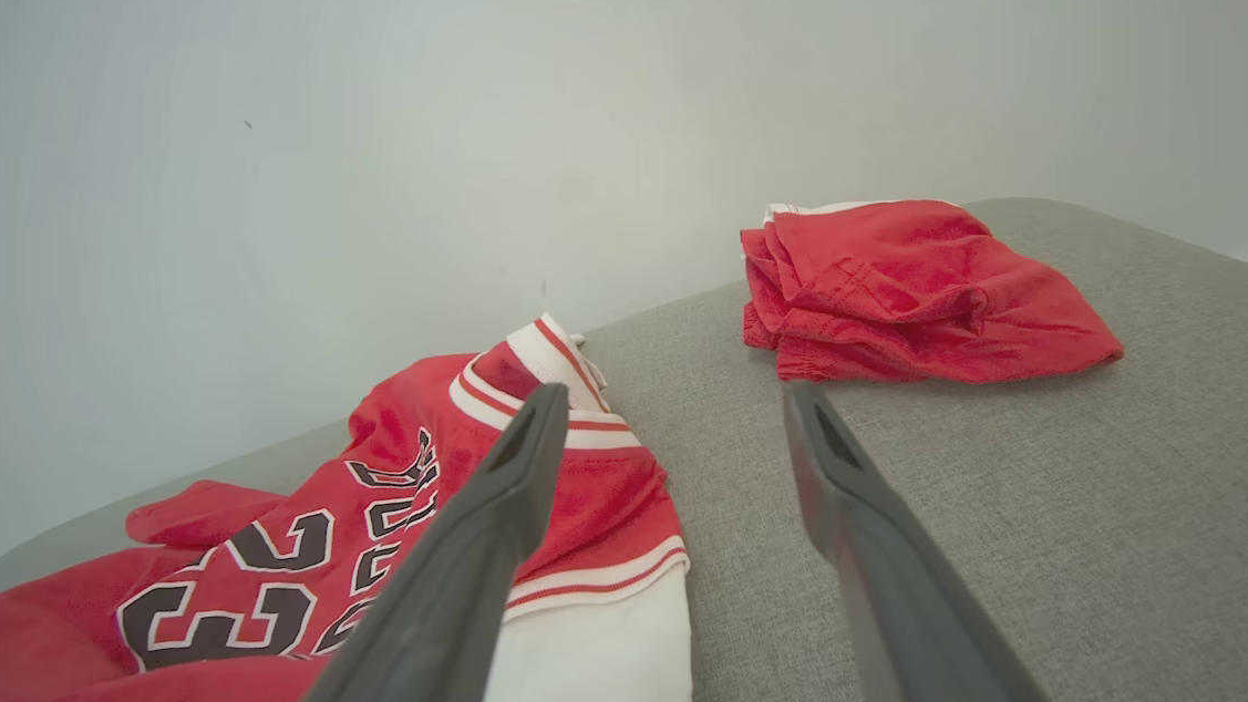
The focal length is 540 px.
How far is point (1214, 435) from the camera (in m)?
0.19
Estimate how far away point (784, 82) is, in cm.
50.0
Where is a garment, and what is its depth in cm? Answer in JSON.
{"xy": [171, 642], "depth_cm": 20.8}
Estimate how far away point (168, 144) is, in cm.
46.4
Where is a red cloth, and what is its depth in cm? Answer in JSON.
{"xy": [895, 296], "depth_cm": 24.0}
